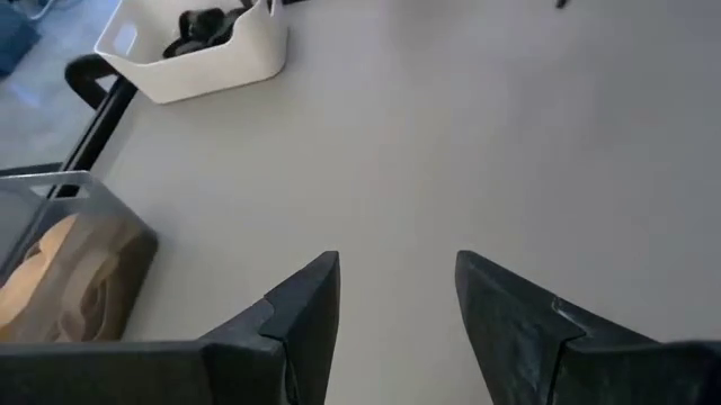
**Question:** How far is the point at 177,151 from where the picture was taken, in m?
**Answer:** 0.39 m

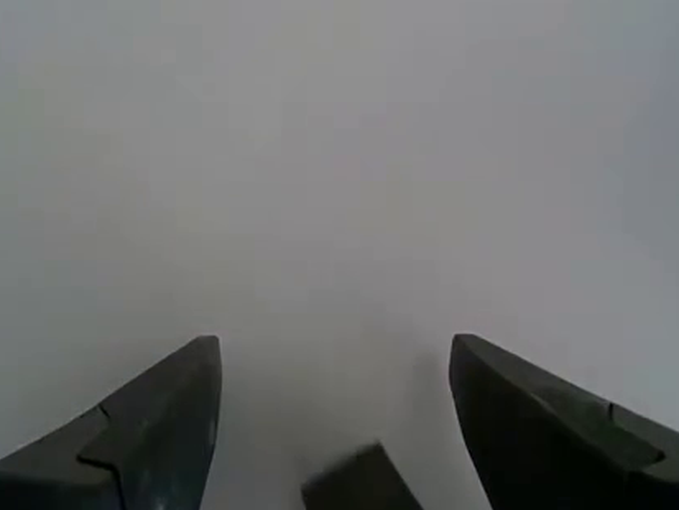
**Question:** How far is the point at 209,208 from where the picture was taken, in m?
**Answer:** 0.12 m

